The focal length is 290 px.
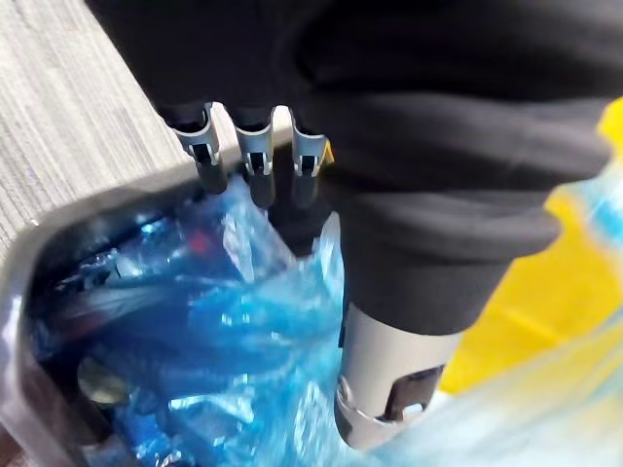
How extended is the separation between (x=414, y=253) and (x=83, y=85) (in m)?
0.537

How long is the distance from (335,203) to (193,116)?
0.246 ft

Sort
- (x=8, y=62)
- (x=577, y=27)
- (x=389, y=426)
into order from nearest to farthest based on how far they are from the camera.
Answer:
(x=577, y=27)
(x=389, y=426)
(x=8, y=62)

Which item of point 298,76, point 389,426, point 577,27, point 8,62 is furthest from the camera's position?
point 8,62

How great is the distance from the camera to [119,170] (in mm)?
427

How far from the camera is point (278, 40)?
0.204 feet

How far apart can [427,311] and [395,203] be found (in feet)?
0.090

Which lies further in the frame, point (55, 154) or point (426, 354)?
point (55, 154)

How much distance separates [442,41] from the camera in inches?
1.97

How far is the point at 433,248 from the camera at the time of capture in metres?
0.062

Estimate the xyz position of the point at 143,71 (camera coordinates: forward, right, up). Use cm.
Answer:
(8.2, -4.9, 4.8)

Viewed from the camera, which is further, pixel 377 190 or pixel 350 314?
pixel 350 314

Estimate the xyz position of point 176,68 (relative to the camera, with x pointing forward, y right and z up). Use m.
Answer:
(0.080, -0.039, 0.047)

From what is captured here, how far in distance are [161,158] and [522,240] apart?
0.521 m

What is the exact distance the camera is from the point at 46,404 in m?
0.185

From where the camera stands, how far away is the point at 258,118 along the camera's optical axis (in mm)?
118

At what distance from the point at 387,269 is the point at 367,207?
0.015m

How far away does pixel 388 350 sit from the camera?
80mm

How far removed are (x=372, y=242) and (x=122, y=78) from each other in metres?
0.547

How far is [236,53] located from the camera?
0.234ft

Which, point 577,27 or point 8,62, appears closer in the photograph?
point 577,27

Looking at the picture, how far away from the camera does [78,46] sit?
40.8 centimetres

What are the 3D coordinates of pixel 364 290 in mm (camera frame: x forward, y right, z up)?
(75, 12, -12)
